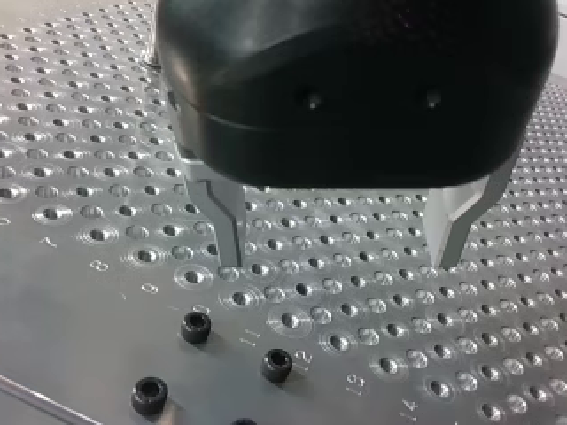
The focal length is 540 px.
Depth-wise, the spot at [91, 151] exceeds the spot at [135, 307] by 69 mm.
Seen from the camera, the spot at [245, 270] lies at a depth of 216 mm.
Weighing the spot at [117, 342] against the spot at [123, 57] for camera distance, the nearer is the spot at [117, 342].
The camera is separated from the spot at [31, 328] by 166 mm.
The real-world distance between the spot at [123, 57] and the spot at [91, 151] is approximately 120 mm.
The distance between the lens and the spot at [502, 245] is 295 mm.
